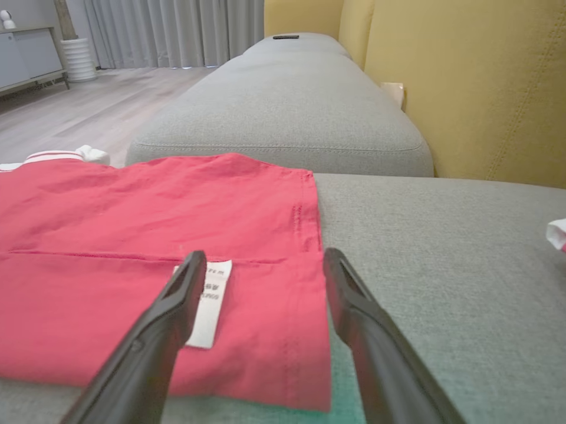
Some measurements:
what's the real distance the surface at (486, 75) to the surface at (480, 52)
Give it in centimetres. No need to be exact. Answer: Approximately 4 cm.
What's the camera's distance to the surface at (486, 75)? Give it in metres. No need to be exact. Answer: It's roughly 0.43 m from the lens.
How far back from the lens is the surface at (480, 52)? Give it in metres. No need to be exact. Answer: The depth is 0.45 m.
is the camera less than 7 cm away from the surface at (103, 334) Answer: Nope.
